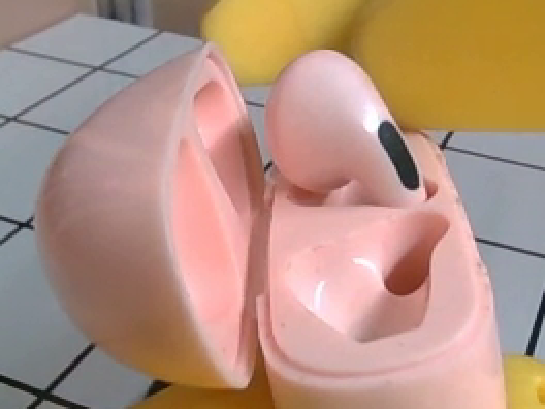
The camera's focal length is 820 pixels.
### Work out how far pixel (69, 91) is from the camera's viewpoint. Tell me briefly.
Around 65.9 centimetres.

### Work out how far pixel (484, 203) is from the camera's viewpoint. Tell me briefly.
Around 52.1 centimetres.

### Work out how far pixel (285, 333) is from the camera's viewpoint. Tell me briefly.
Around 6.9 centimetres.

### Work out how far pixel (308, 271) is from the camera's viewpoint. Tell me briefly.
Around 7.6 centimetres.

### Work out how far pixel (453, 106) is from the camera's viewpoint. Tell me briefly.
Around 9.6 centimetres.

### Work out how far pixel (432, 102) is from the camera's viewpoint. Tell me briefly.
Around 9.6 centimetres.

